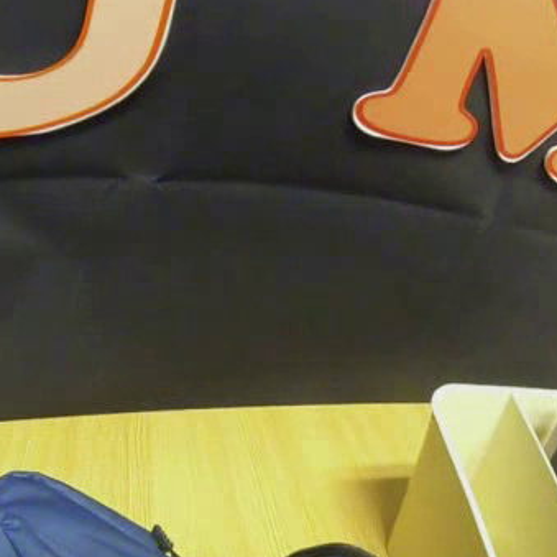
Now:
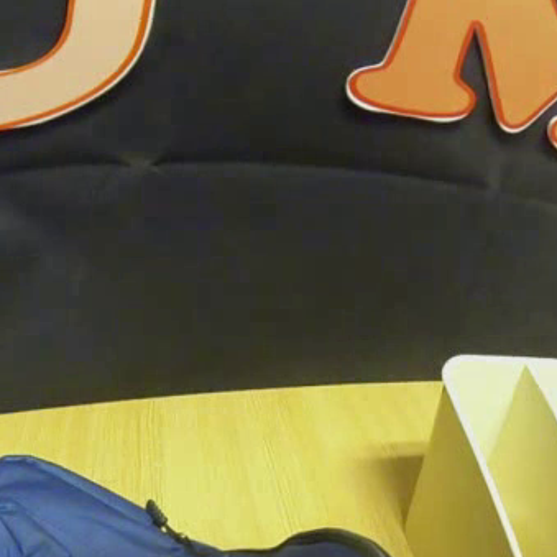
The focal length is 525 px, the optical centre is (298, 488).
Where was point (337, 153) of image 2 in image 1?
[338, 178]
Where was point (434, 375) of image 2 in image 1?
[422, 400]
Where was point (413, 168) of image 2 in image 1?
[410, 195]
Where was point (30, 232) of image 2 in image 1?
[30, 243]
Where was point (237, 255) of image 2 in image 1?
[233, 274]
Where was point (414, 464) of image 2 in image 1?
[399, 486]
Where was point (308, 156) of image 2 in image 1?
[309, 180]
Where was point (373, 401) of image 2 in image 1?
[360, 423]
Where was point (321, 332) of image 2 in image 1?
[310, 352]
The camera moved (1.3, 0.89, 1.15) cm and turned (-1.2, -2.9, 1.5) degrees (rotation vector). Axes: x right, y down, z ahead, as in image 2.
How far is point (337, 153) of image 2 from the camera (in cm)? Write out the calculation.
In image 1: (338, 178)
Lens distortion: too large to triangulate
Depth ~ 37.9 cm
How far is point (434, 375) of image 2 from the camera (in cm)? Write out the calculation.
In image 1: (422, 400)
Lens distortion: too large to triangulate
Depth ~ 66.8 cm
